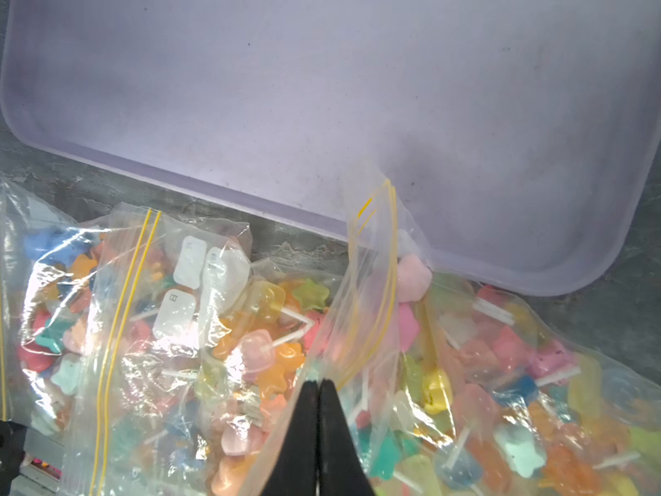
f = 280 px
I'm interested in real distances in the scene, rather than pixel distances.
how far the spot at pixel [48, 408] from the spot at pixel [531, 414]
About 0.290 m.

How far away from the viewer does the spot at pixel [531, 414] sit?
About 0.145 m.

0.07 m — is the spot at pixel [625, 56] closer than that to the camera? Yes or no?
No.

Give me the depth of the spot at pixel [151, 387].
About 0.157 m.

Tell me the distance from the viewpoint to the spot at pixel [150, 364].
About 0.156 m.

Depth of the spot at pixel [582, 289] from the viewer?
About 0.155 m.

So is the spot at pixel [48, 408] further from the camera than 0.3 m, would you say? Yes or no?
No.

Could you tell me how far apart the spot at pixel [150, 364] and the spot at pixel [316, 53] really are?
About 0.196 m.

